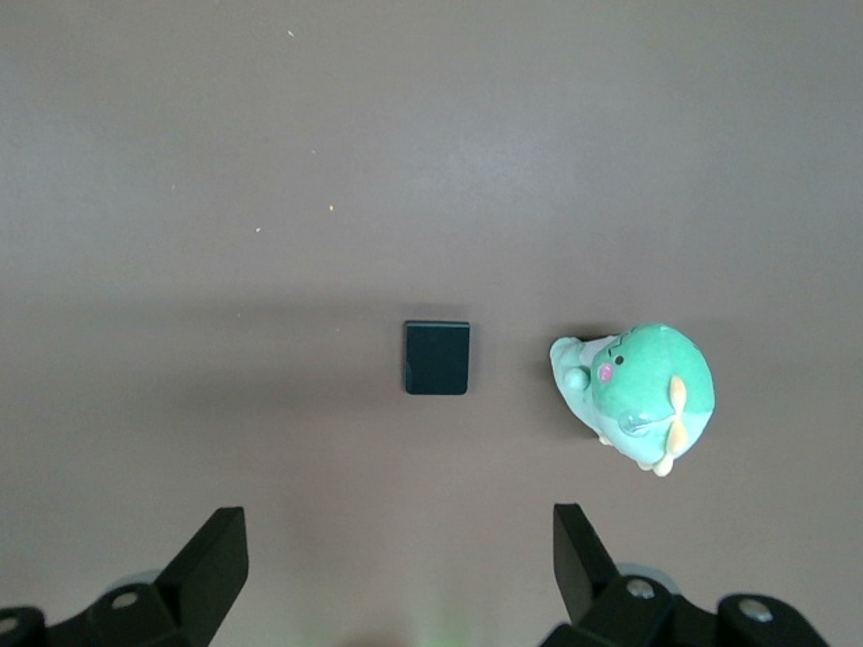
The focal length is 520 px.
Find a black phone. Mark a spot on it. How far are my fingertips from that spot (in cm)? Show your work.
Where the fingertips would meet: at (400, 515), depth ~ 16.4 cm
Black phone: at (437, 357), depth ~ 59.1 cm
Forward = object depth - fingertip depth = 59.1 - 16.4 = 42.7 cm
Right of the fingertips ~ 1.4 cm
Down from the fingertips ~ -2.3 cm
Total distance = sqrt(forward**2 + right**2 + down**2) = sqrt(42.7**2 + 1.4**2 + (-2.3)**2) = 42.8 cm
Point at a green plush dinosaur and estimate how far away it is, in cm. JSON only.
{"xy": [642, 392], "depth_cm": 43.6}
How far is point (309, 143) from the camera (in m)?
0.552
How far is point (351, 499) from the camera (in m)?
0.628
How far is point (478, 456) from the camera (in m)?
0.623
